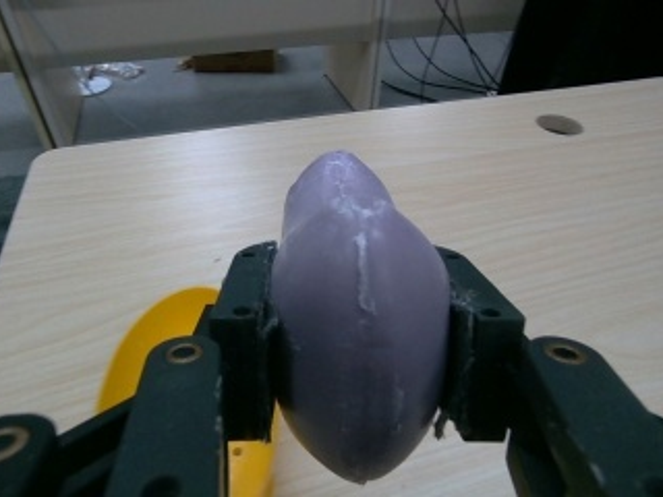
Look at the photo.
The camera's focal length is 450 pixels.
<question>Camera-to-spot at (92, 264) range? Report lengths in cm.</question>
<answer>31.8 centimeters.</answer>
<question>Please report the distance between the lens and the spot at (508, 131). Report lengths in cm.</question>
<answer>50.4 centimeters.</answer>
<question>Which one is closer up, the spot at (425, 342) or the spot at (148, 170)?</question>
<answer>The spot at (425, 342).</answer>
